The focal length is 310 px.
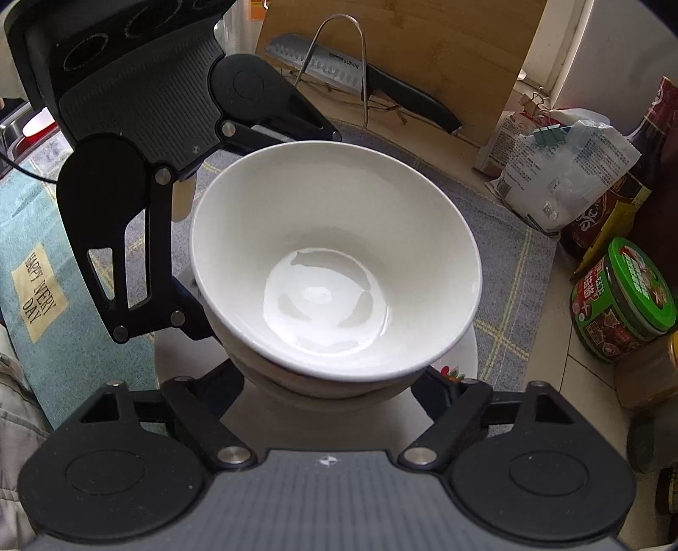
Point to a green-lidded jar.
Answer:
(623, 292)

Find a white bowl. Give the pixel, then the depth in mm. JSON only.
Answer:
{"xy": [334, 263], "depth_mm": 147}

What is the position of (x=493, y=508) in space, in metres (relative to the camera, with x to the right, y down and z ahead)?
(0.028, 0.037, 0.039)

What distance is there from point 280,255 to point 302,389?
0.243 ft

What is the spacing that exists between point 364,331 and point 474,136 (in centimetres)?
28.7

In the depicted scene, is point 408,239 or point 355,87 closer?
point 408,239

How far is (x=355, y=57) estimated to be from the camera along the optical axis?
1.003 ft

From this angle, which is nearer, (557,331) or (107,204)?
(107,204)

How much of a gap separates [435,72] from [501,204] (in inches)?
6.68

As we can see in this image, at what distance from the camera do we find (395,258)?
0.139m

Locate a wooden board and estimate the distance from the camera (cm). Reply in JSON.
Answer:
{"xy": [423, 38], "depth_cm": 25.9}

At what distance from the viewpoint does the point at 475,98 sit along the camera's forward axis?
26.9 centimetres

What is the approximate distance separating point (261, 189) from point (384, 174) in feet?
0.180

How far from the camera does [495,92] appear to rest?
253 mm

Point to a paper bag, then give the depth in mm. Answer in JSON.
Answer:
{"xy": [563, 178], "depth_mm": 239}

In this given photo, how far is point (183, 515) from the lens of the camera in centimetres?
3.9

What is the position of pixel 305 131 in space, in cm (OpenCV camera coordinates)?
(-1.2, -9.0, 16.2)

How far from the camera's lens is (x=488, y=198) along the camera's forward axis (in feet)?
1.017

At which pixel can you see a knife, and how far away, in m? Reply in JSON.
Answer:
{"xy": [357, 80], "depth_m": 0.320}

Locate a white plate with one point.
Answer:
(453, 356)

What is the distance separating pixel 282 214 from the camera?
139 millimetres

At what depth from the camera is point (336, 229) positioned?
14.8 cm

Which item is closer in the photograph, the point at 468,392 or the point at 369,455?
the point at 369,455
